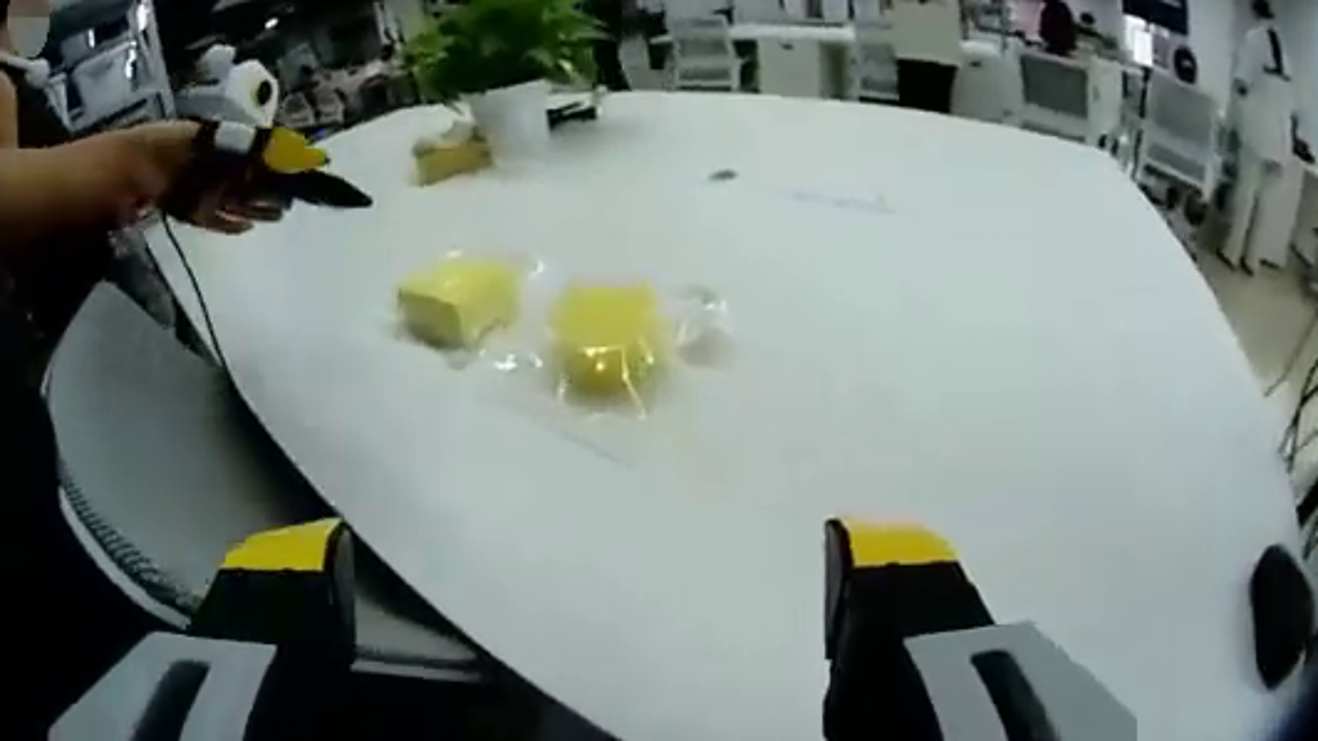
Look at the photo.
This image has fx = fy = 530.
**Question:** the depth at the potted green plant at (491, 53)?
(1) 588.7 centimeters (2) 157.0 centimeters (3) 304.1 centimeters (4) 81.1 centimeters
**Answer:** 4

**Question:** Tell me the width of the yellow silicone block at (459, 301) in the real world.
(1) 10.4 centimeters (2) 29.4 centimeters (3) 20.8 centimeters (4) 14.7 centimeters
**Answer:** 1

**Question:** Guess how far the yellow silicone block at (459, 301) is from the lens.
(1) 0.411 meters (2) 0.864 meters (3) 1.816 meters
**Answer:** 1

